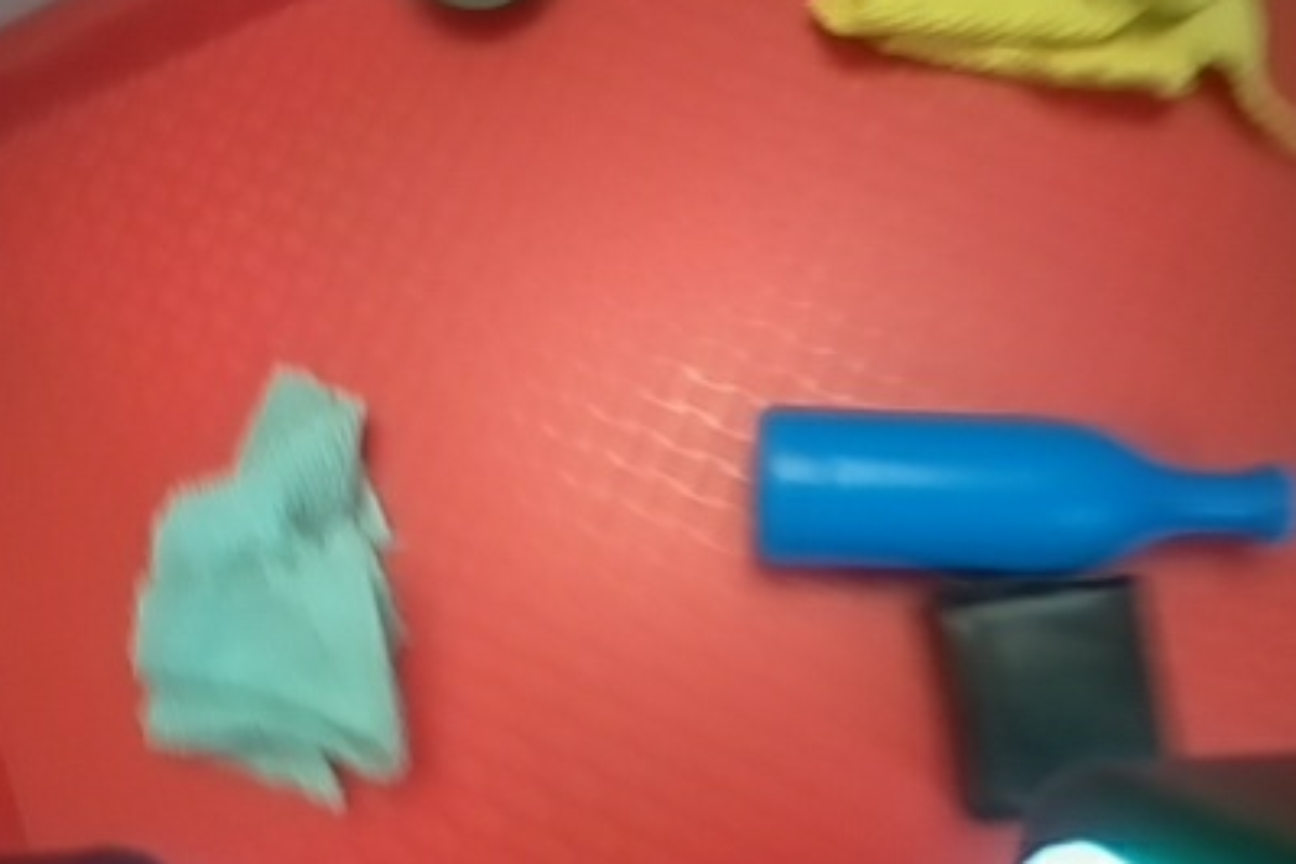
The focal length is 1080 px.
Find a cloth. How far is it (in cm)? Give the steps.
Location: (274, 599)
Opposite edges: (252, 419), (275, 785)
Apparent span = √((275 − 252)² + (785 − 419)²) = 367 px
Physical span ≈ 8.6 cm
Depth = focal length × physical span ÷ apparent span = 1080 × 8.6 ÷ 367 = 25.3 cm
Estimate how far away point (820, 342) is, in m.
0.249
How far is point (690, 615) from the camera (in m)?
0.246
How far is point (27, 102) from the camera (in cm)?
27.2
